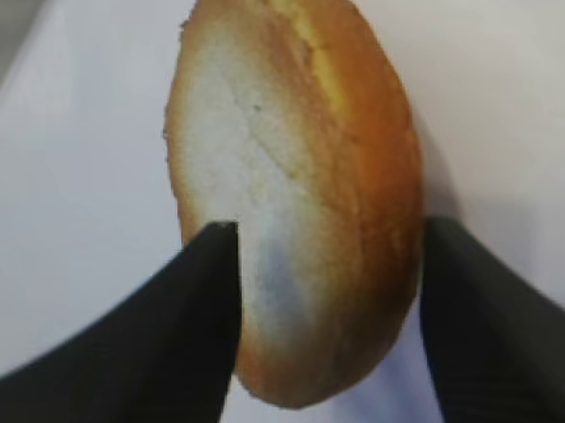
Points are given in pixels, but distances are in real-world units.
<question>How much is the distance from the spot at pixel (289, 50) to the spot at pixel (0, 250)? Tell me briefly.</question>
<answer>Around 173 millimetres, point to point.</answer>
<question>Please tell me the depth of the spot at pixel (379, 89) as seen from the camera. Answer in a sentence.</question>
<answer>It's roughly 125 millimetres from the lens.</answer>
<question>what depth is the spot at pixel (289, 50) at
Tell me briefly.</question>
<answer>Somewhere near 122 millimetres.</answer>
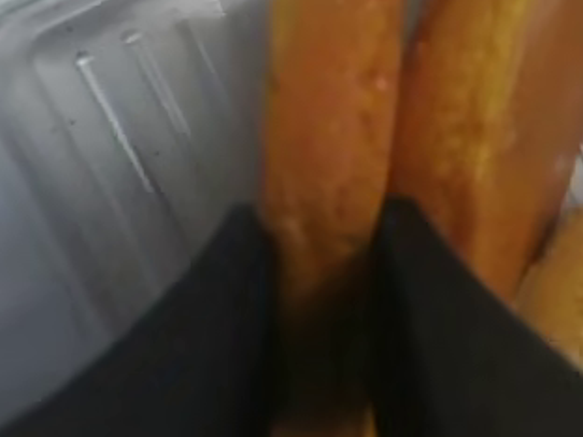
<question>How much is the distance from the spot at pixel (503, 213) to the spot at pixel (126, 264)? Tell me briefly.</question>
<answer>Around 96 millimetres, point to point.</answer>
<question>Please tell me the depth of the spot at pixel (38, 281) as seen from the camera. Answer in a sentence.</question>
<answer>It's roughly 208 millimetres from the lens.</answer>
<question>what depth is the spot at pixel (120, 389) at
Tell me briefly.</question>
<answer>Somewhere near 77 millimetres.</answer>
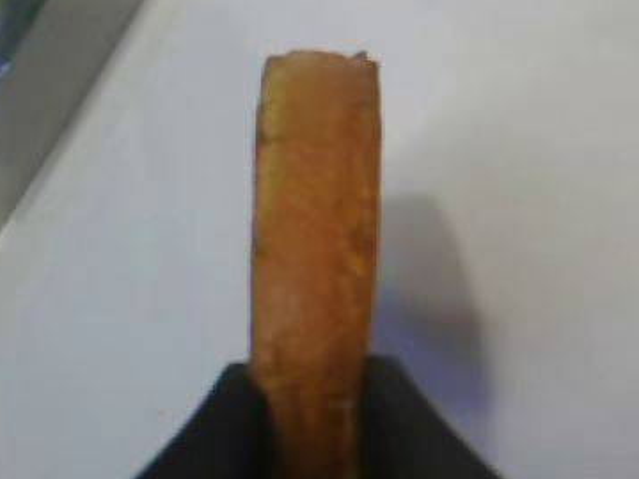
<question>How much is the distance from the spot at pixel (487, 91) to the spot at pixel (151, 0)? Tell me briefly.</question>
<answer>Around 97 millimetres, point to point.</answer>
<question>Please tell me the depth of the spot at pixel (584, 247) as seen from the camera. Answer in a sentence.</question>
<answer>It's roughly 195 millimetres from the lens.</answer>
<question>what depth is the spot at pixel (487, 91) at
Tell me briefly.</question>
<answer>Somewhere near 202 millimetres.</answer>
